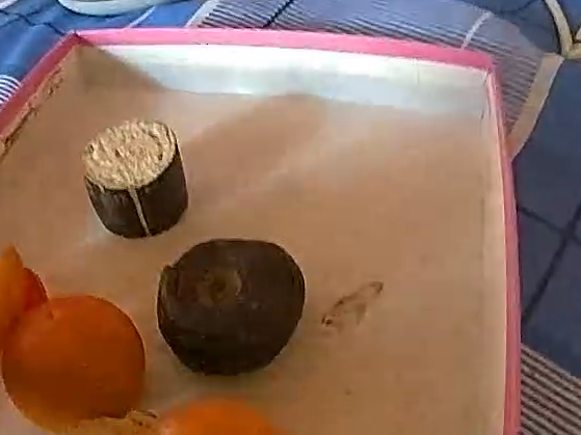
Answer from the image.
Please tell me the depth of the dark round root at (231, 321) as seen from the camera. Measure in metres.
About 0.170 m

What gripper opening do I need for the dark round root at (231, 321)? Measure in metres.
About 0.041 m

Do you think the pink-rimmed white tray at (504, 253) or the dark cut cylinder at (135, 181) is closer to the camera?
The pink-rimmed white tray

